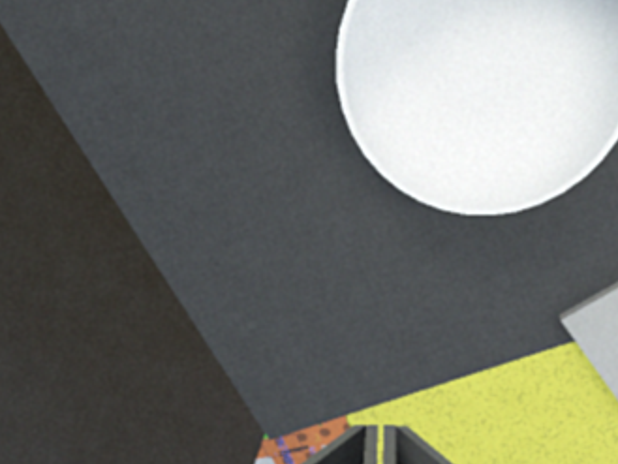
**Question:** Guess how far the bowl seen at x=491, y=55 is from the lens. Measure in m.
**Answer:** The z-distance from the camera to the bowl seen at x=491, y=55 is 0.350 m.

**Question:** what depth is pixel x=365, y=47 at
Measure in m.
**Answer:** Pixel x=365, y=47 appears at a camera distance of 0.345 m.

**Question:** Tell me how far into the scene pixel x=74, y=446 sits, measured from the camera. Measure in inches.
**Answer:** The distance between the lens and pixel x=74, y=446 is 29.2 in.

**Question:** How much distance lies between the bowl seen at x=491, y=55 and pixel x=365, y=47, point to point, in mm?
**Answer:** Between the bowl seen at x=491, y=55 and pixel x=365, y=47, the distance is 68 mm.

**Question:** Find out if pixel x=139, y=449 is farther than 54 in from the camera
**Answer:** No.

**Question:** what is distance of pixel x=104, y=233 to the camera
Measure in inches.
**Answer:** The distance from the camera to pixel x=104, y=233 is 35.7 in.

